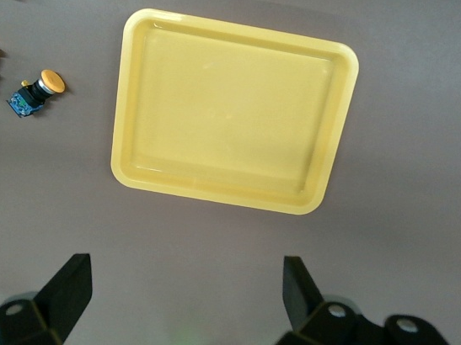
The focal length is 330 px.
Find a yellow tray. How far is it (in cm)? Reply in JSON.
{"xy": [230, 113], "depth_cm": 50.4}
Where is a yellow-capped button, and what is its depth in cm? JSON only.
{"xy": [52, 80], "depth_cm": 47.4}
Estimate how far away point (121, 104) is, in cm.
47.4
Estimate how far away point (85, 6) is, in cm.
46.7
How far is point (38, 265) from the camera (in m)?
0.583
